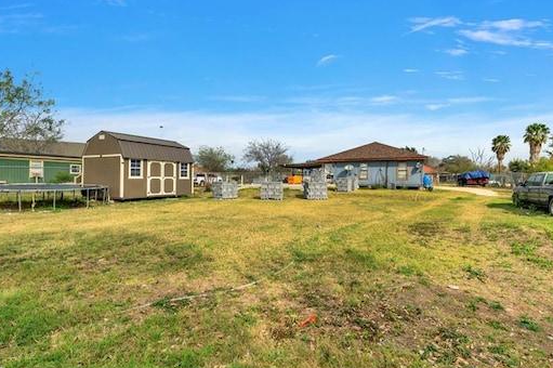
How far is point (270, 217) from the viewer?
12.2 meters

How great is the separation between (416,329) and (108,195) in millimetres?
18303

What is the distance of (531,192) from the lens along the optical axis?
42.1 feet

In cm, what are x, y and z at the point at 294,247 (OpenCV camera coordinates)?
(41, 139, 711)

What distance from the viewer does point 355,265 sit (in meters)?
5.68

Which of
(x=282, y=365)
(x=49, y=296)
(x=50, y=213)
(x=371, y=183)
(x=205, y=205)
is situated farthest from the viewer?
(x=371, y=183)

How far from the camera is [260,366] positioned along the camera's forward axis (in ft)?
9.12

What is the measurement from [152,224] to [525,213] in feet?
44.4

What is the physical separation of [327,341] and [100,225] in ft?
30.0

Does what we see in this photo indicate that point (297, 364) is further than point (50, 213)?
No

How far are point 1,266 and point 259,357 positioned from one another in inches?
209

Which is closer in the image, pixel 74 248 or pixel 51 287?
pixel 51 287

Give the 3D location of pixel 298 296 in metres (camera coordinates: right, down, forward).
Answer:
(0.30, 1.50, 4.37)

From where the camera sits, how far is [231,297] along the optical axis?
433 centimetres

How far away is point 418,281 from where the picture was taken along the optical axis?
485 centimetres

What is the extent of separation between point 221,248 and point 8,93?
65.8 ft

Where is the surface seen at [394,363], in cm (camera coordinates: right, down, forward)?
(102, 154, 278)

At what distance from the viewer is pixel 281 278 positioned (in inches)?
199

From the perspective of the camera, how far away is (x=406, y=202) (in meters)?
17.8

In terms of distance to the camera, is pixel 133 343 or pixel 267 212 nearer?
pixel 133 343

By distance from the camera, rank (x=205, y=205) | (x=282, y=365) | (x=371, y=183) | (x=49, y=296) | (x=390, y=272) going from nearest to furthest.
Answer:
(x=282, y=365) < (x=49, y=296) < (x=390, y=272) < (x=205, y=205) < (x=371, y=183)

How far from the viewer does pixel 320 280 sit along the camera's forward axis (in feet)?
16.3

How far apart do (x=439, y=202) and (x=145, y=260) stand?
16193 millimetres
